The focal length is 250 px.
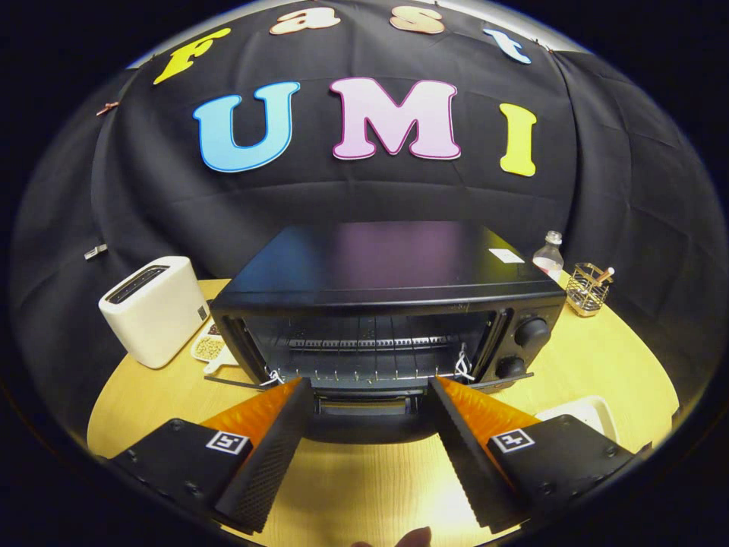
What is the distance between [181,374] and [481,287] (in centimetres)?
46.8

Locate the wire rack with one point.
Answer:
(363, 346)

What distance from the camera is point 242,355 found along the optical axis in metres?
0.21

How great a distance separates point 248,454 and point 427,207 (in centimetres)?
74.5

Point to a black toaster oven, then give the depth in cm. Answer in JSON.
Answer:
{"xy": [377, 266], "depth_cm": 23.7}

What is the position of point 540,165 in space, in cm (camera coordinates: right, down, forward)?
(60.9, -44.6, 62.8)

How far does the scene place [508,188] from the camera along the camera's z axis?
67.3 centimetres

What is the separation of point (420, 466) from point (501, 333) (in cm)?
19.4

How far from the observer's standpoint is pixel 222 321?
190mm

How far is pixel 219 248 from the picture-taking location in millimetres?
720

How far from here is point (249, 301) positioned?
18.8 cm

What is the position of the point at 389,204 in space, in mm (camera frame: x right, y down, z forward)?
(73, -229, 694)

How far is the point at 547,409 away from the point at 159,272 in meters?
0.67

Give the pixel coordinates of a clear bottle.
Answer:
(548,254)

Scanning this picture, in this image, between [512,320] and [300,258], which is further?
[300,258]

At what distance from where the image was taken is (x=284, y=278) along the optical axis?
223 millimetres

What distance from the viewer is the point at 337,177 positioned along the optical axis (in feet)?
2.12

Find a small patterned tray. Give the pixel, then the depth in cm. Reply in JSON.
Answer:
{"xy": [209, 346], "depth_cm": 35.2}

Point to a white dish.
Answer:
(585, 415)

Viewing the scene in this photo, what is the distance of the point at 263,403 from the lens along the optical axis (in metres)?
0.10

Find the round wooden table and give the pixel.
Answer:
[597, 365]

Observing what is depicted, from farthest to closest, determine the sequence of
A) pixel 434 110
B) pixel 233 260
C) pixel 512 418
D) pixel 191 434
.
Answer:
pixel 233 260
pixel 434 110
pixel 512 418
pixel 191 434

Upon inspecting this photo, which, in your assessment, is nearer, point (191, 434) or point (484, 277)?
point (191, 434)
